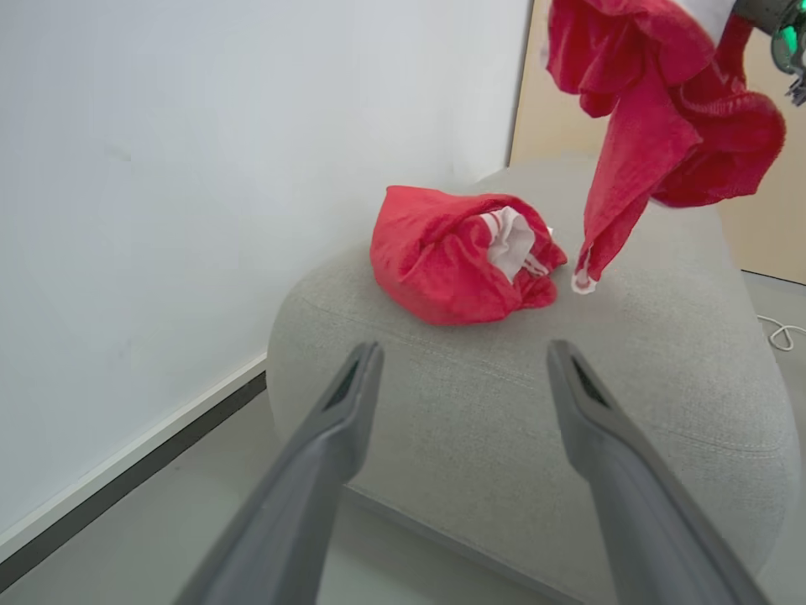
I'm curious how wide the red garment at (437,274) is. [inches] Looks like 4.7 in.
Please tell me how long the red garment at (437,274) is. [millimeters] Roughly 203 mm.
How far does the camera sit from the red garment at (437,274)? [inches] About 14.5 in from the camera.
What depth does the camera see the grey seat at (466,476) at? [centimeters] Roughly 39.8 cm.
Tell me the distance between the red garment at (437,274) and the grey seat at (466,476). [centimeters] 19.7 cm or so.
